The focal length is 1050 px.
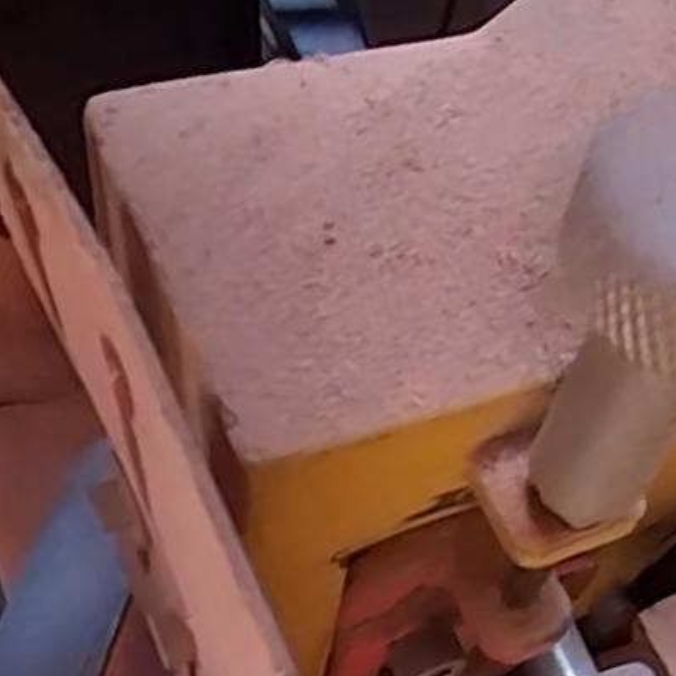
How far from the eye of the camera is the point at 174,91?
0.506 ft

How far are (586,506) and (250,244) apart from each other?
54mm

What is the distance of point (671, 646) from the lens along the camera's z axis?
18.1 centimetres

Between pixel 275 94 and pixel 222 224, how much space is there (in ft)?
0.085

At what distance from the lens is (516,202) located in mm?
142

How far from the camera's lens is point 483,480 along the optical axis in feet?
0.442

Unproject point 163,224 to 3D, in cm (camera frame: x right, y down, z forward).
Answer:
(-2.1, -1.4, 13.9)

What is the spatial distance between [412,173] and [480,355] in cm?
3.0

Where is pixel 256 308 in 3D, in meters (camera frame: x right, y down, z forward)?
(-0.009, -0.003, 0.132)

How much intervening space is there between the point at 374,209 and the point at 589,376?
0.042 meters

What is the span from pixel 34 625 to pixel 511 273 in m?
0.172

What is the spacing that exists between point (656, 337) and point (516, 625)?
8.0 cm

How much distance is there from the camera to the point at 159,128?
0.488 feet

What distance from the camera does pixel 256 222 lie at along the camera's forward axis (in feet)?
0.460

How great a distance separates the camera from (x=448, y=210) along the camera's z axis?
0.142m

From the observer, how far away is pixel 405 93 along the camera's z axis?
157mm

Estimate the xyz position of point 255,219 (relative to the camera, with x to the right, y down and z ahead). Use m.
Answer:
(-0.010, -0.015, 0.140)

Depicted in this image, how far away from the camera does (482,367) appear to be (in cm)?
12.9
